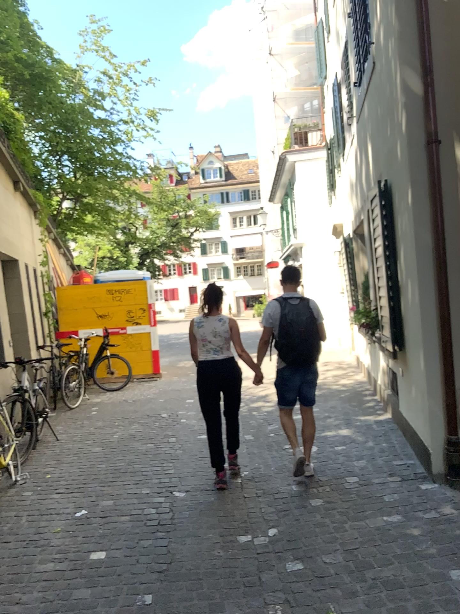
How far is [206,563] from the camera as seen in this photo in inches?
117

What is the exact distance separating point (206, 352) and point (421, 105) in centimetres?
249

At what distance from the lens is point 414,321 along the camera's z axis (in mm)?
4004

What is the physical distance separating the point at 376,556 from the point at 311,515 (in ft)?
2.24

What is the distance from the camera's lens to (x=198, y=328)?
4375 millimetres

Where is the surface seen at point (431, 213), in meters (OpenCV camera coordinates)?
(1.42, -0.65, 3.64)

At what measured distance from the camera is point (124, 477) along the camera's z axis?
4539 millimetres

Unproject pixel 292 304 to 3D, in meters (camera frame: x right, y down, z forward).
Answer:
(0.49, 0.00, 4.11)

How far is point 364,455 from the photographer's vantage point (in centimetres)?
456

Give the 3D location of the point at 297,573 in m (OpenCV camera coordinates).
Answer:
(0.36, 1.45, 2.80)

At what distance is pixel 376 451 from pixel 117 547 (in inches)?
97.8

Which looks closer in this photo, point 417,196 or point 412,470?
point 417,196

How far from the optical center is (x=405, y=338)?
14.4 feet

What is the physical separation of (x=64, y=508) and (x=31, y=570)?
93 cm

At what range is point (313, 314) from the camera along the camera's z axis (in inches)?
162

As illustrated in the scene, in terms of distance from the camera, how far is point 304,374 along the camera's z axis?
165 inches

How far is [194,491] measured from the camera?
412 centimetres

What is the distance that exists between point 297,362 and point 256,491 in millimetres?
1067

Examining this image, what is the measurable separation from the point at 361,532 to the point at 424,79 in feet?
10.1
